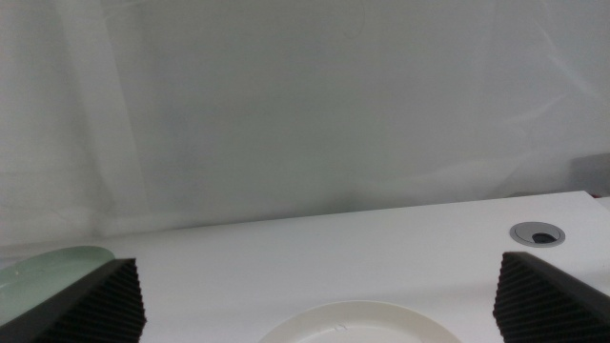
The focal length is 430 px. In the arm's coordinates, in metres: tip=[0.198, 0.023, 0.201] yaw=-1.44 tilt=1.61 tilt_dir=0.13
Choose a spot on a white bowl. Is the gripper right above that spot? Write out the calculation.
White bowl: at (353, 327)
Where the gripper would land: below the image
Gap right in the image ≈ 0.013 m
Gap up in the image ≈ 0.224 m
Image right, in the arm's axes = (cos(yaw), sin(yaw)) = (cos(-1.44), sin(-1.44)) = (0.130, -0.991)
Image up, in the arm's axes = (-sin(yaw), cos(yaw)) = (0.991, 0.130)
Move = gap right × image right + gap up × image up = 0.013 × (0.130, -0.991) + 0.224 × (0.991, 0.130) = (0.224, 0.016) m
Goal = tip + move = (0.198, 0.023) + (0.224, 0.016) = (0.422, 0.039) m
Length of the move = √(0.224² + 0.016²) = 0.225 m
Lined up (within 0.02 m)? 0.225 ≥ 0.02, so no
